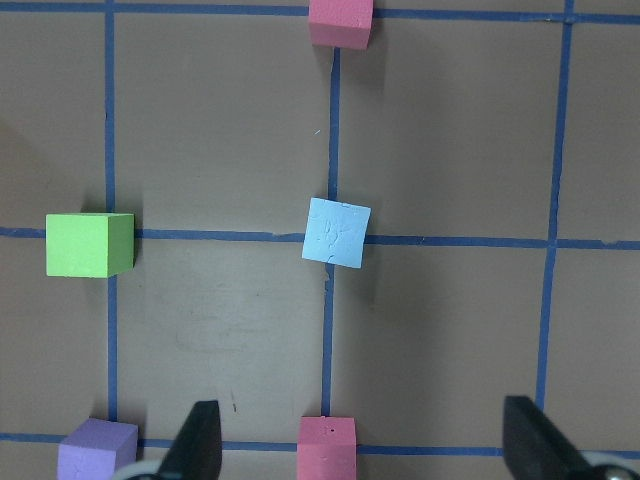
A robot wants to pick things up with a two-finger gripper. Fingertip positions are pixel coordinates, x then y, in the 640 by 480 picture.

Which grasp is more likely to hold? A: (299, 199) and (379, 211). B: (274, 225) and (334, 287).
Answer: A

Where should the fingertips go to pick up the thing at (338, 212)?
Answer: [[297, 224], [372, 237]]

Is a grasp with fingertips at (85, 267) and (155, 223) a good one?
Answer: No

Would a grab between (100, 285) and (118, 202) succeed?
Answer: Yes

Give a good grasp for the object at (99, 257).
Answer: [[89, 283], [96, 202]]

